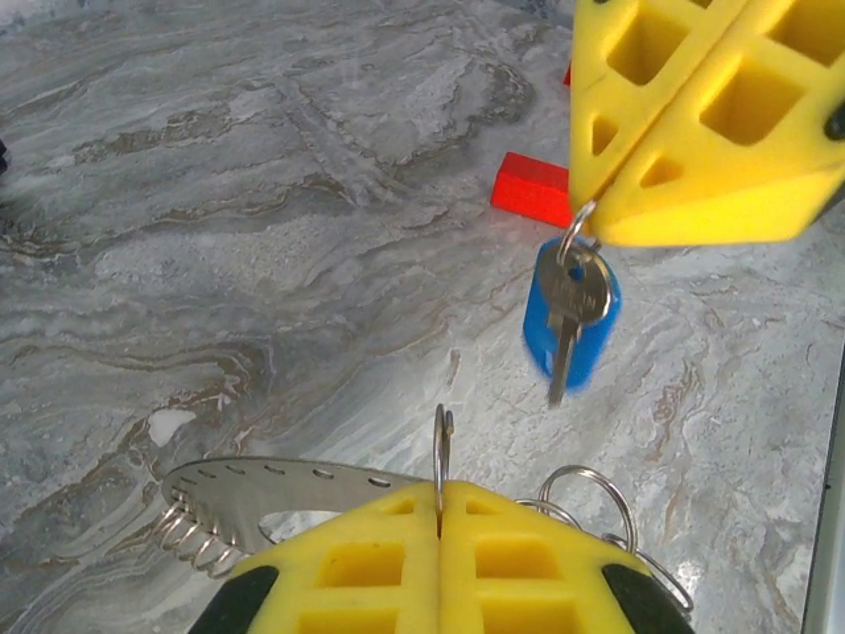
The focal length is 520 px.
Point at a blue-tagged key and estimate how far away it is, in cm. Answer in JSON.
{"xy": [576, 296], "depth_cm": 10.1}
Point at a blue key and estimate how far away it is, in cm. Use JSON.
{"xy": [541, 340], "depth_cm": 11.2}
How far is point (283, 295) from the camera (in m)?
0.308
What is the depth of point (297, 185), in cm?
37.0
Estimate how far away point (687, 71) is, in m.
0.078
